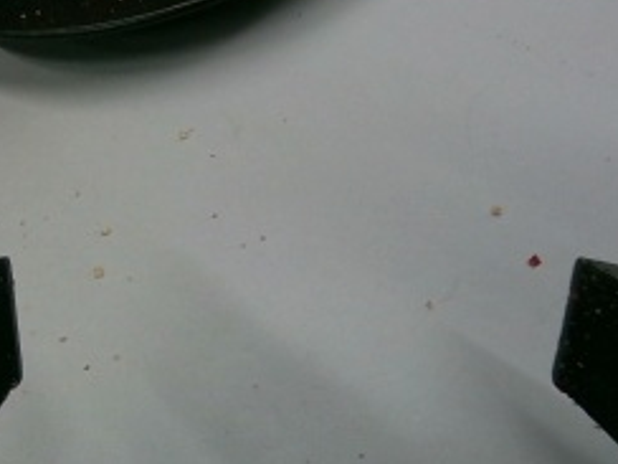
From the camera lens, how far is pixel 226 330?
13.0 centimetres

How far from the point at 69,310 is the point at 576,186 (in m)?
0.131

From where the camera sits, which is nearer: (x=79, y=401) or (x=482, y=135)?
(x=79, y=401)

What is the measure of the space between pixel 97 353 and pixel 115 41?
126mm

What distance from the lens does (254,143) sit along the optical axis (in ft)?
0.537

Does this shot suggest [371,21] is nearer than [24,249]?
No

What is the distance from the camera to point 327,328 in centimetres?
12.8

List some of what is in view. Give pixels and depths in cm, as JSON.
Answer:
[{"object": "white table", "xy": [307, 150], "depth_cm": 16.0}]

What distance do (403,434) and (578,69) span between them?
0.387ft

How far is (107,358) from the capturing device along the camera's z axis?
128mm

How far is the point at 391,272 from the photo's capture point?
136mm

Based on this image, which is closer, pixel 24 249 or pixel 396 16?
pixel 24 249

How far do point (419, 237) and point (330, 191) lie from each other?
0.087 ft

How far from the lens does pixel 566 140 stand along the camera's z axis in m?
0.154

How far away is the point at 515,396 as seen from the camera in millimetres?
117

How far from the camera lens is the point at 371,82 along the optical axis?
174 millimetres

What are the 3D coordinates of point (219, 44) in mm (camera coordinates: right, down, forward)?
(-32, -67, 192)

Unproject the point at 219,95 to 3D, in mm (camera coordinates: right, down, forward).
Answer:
(-30, -45, 177)
